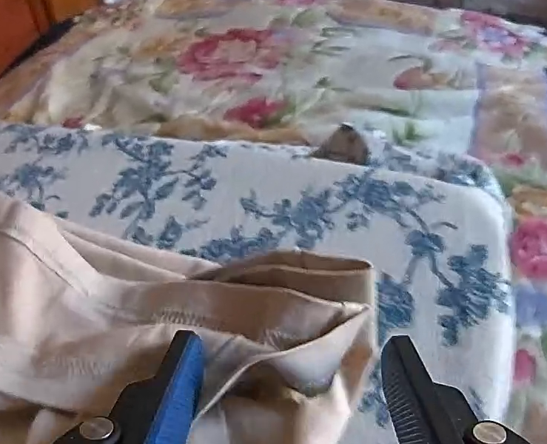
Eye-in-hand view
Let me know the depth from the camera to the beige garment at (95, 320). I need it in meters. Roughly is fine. Maybe 0.15 meters.
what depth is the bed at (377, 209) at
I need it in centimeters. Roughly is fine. The camera is 22 centimeters from the bed at (377, 209).
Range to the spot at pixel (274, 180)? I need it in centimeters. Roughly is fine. Depth: 25 centimeters.
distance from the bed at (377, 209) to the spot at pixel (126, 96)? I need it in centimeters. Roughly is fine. Estimated: 79 centimeters.
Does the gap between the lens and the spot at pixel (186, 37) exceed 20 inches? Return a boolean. true
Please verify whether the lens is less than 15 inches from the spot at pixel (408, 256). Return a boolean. true
